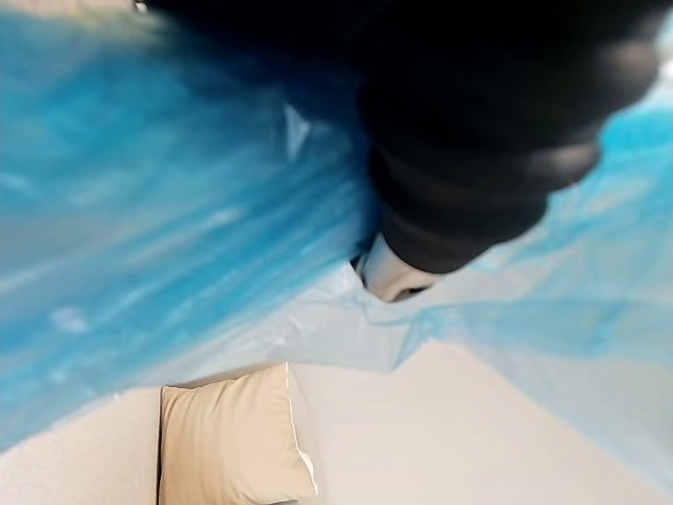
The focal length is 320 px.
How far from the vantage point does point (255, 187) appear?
0.308ft

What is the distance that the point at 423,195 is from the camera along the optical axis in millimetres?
74

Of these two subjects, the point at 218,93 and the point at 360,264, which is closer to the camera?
the point at 218,93

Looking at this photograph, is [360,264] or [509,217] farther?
[360,264]

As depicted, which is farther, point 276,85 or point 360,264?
point 360,264

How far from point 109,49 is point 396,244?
0.092m

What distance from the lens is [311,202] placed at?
0.335 ft

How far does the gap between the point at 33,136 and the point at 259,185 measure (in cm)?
5.5

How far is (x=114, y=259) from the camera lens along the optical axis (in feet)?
0.309

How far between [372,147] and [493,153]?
0.034 metres

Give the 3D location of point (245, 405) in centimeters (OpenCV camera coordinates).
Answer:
(-25.5, 36.4, 78.8)

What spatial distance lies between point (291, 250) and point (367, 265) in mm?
31

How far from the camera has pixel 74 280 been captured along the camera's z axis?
9.5 cm

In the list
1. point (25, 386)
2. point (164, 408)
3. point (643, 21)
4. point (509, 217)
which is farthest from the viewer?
point (164, 408)

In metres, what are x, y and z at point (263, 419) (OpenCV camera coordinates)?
(-0.209, 0.396, 0.784)

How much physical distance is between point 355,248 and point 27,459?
22.64 inches

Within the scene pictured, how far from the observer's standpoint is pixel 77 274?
0.309 feet

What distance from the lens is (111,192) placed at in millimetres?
86

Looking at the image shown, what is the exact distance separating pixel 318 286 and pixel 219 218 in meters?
0.051

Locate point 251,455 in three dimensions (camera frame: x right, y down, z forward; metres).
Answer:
(-0.221, 0.450, 0.727)

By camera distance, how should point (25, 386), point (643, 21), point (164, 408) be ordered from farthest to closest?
point (164, 408)
point (25, 386)
point (643, 21)

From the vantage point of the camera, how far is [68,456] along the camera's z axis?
0.471 m

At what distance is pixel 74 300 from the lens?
100mm
